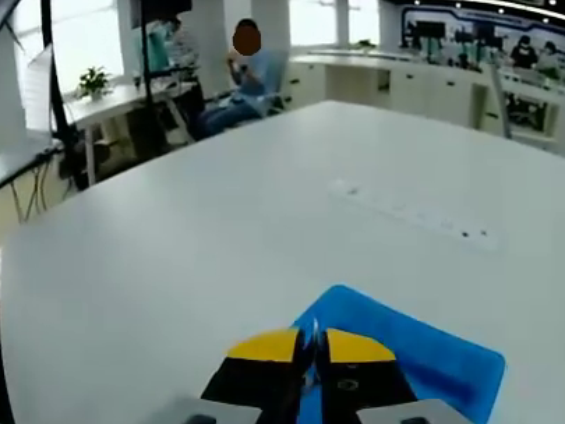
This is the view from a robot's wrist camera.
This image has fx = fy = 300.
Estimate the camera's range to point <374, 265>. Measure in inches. 13.5 in.
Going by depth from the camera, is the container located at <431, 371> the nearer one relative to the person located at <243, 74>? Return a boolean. True
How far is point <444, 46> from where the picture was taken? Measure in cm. 425.5 cm.
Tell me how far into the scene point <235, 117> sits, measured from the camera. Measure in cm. 199.4 cm.
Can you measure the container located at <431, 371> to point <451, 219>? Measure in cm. 26.6 cm.
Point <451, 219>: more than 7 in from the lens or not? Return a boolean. True
